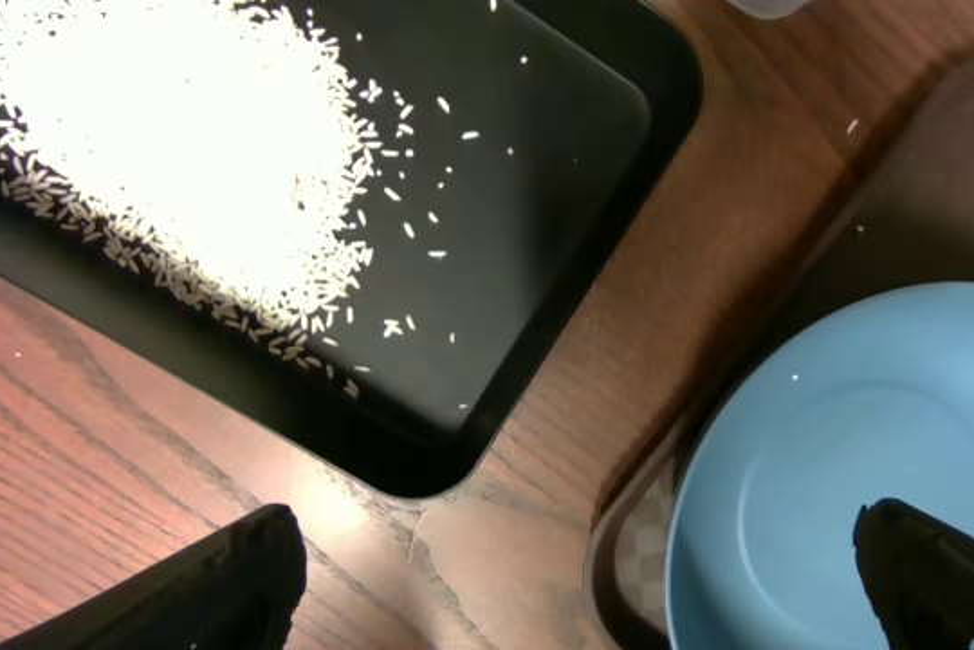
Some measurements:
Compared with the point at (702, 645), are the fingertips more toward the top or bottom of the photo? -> Top
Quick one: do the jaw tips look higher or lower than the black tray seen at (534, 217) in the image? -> Lower
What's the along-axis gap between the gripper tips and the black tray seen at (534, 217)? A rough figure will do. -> 0.16 meters
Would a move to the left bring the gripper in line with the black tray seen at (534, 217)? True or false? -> True
